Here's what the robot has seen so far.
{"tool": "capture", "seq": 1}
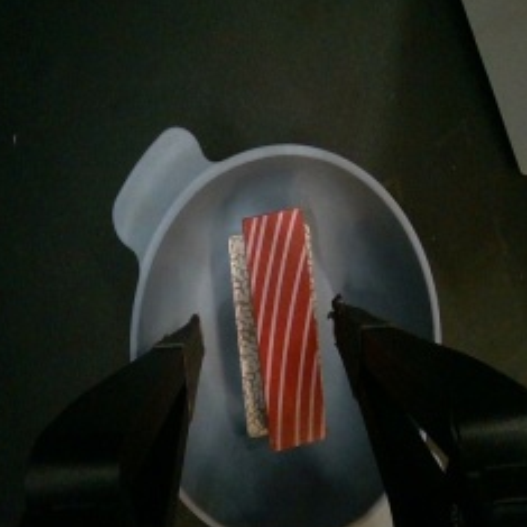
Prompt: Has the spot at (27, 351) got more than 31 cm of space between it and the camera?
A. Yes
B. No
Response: B

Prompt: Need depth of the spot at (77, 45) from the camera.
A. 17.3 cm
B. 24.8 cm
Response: A

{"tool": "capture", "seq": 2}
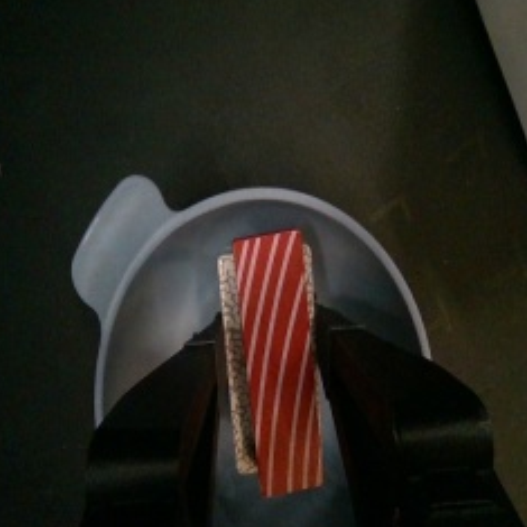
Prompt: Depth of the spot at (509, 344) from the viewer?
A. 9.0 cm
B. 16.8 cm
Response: B

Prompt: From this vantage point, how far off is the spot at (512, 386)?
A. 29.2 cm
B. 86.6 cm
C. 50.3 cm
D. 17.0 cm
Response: D

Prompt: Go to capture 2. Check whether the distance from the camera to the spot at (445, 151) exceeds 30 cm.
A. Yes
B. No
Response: B

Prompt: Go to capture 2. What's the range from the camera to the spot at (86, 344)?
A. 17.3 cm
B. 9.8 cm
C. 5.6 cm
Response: A

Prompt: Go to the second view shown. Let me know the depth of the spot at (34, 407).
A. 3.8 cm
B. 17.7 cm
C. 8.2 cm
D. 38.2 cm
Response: B

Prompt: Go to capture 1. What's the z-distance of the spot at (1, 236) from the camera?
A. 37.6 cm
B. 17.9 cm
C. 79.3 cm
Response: B

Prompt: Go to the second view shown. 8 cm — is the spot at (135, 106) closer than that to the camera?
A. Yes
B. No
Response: B

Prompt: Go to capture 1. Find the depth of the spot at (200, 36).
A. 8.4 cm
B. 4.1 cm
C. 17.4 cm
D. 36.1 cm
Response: C

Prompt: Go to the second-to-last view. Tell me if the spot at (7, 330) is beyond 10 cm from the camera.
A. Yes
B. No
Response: A

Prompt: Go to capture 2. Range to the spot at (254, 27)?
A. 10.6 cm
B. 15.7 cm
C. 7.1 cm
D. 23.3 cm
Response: B

